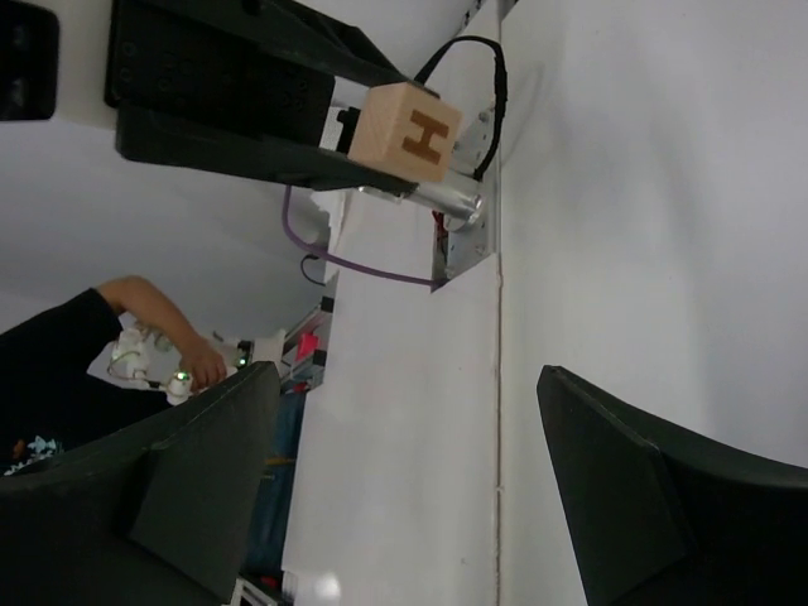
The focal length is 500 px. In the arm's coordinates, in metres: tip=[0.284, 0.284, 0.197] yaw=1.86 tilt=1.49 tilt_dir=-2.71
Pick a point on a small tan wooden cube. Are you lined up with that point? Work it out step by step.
Small tan wooden cube: pixel (405, 135)
Going straight down, the gripper lands at: (781, 466)
Gap right in the image: about 0.013 m (as if seen from straight overhead; perspective puts the point's pixel left of the landing spot)
Gap up in the image: about 0.092 m
Image right, in the arm's axes = (cos(yaw), sin(yaw)) = (cos(1.86), sin(1.86)) = (-0.285, 0.958)
Image up, in the arm's axes = (-sin(yaw), cos(yaw)) = (-0.958, -0.285)
Move = gap right * image right + gap up * image up = 0.013 * (-0.285, 0.958) + 0.092 * (-0.958, -0.285) = (-0.092, -0.014) m
Goal = tip + move = (0.284, 0.284) + (-0.092, -0.014) = (0.192, 0.270) m
Distance to move = sqrt((-0.092)^2 + (-0.014)^2) = 0.093 m
Lined up (within 0.02 m)? 0.093 >= 0.02, so no
